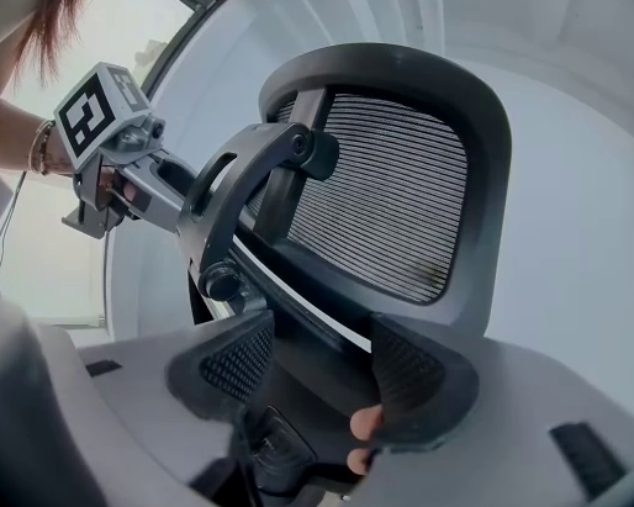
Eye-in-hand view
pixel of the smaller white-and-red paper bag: No smaller white-and-red paper bag visible.
range to the headrest at [384, 197]: 4.2 inches.
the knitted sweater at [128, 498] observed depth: Knitted sweater not visible.
